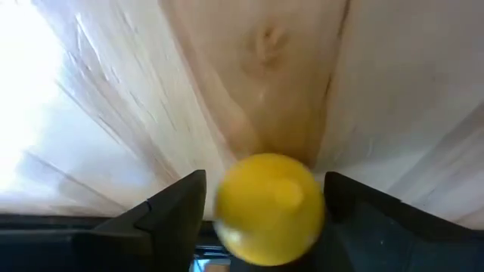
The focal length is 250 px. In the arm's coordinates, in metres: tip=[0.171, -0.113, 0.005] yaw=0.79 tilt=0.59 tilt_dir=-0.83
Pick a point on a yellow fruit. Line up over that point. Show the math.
Yellow fruit: at (269, 204)
Spot straight below the gripper: (266, 168)
Offset right in the picture ≈ -0.001 m
Offset up in the picture ≈ 0.024 m (measured in the arm's xy plane; from this camera angle, the point appears below the landing spot)
Picture right, in the arm's axes = (cos(yaw), sin(yaw)) = (cos(0.79), sin(0.79)) = (0.704, 0.710)
Picture up, in the arm's axes = (-sin(yaw), cos(yaw)) = (-0.710, 0.704)
Move = offset right · picture right + offset up · picture up = -0.001 · (0.704, 0.710) + 0.024 · (-0.710, 0.704) = (-0.018, 0.016) m
Goal = tip + move = (0.171, -0.113) + (-0.018, 0.016) = (0.153, -0.097) m
Length of the move = √((-0.018)² + 0.016²) = 0.024 m
Lined up already (within 0.02 m)? 0.024 ≥ 0.02, so no
